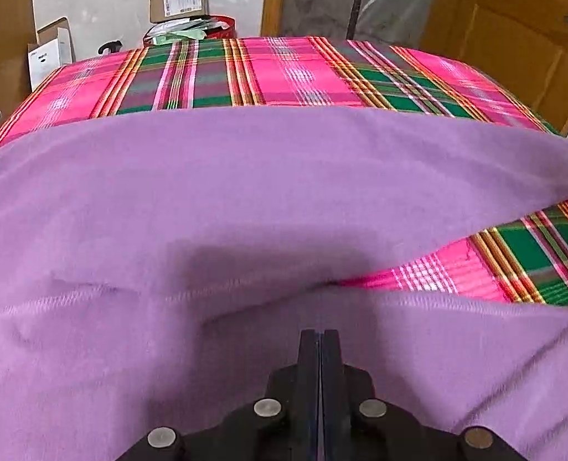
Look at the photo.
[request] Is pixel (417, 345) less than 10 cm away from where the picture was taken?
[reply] No
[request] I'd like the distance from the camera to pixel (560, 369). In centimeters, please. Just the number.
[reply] 12.7
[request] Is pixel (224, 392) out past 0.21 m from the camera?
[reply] No
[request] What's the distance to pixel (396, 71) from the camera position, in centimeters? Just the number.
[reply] 41.3
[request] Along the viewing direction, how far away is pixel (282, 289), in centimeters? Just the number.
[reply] 15.2
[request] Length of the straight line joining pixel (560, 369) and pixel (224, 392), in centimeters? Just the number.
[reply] 17.4
